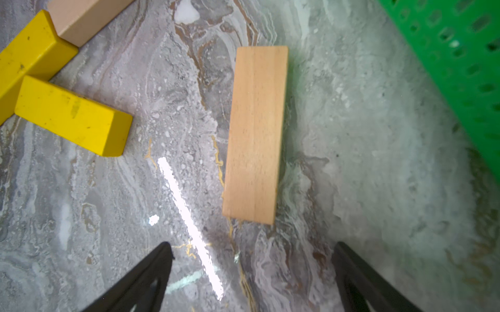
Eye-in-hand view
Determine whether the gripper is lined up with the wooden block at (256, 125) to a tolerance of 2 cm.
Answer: no
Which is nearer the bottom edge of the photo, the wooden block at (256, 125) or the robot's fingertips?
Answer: the robot's fingertips
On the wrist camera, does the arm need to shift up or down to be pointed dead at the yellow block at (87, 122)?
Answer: up
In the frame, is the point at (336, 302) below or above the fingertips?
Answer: below
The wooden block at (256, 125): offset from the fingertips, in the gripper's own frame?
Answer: 0.2 cm right, 5.8 cm up, 2.8 cm forward
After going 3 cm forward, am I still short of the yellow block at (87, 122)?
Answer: yes
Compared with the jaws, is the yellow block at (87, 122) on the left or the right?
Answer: left
